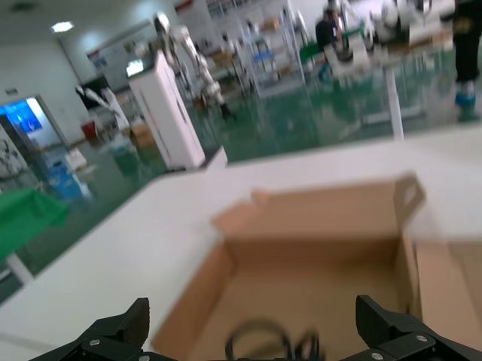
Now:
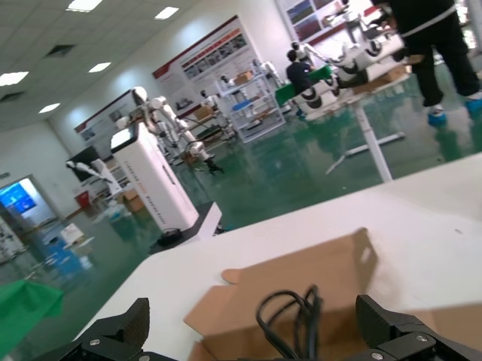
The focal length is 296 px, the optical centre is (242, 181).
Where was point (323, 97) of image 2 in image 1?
[355, 55]
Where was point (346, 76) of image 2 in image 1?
[385, 33]
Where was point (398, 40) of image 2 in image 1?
[450, 2]
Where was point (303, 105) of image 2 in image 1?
[332, 60]
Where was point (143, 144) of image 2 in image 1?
[160, 75]
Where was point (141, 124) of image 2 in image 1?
[160, 54]
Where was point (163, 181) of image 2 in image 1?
[176, 116]
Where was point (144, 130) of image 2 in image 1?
[163, 61]
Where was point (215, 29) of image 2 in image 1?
out of view
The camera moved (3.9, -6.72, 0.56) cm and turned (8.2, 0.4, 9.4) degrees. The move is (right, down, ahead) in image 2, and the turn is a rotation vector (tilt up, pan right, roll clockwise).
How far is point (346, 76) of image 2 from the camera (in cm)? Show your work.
Same point in image 1: (385, 33)
Lens distortion: small
Corrected for the turn = (385, 33) rotated by (-8.2, -0.4, -9.4) degrees = (353, 64)
Disparity in y = 64 − 76 = -12 px
Pixels from centre = 64 − 181 = -117 px
Depth = (focal length × move down − pixels from centre × move ahead) ÷ disparity = (296 × (-6.72) − (-117) × 0.56) ÷ (-12) = (-1989.12 − (-65.52)) ÷ (-12) = -1923.6 ÷ (-12) = 160.3 cm
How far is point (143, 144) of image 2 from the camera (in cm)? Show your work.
Same point in image 1: (160, 75)
Lens distortion: small
Corrected for the turn = (160, 75) rotated by (-8.2, -0.4, -9.4) degrees = (149, 135)
Disparity in y = 135 − 144 = -9 px, too small to triangulate
Estimated depth ≈ 228.1 cm
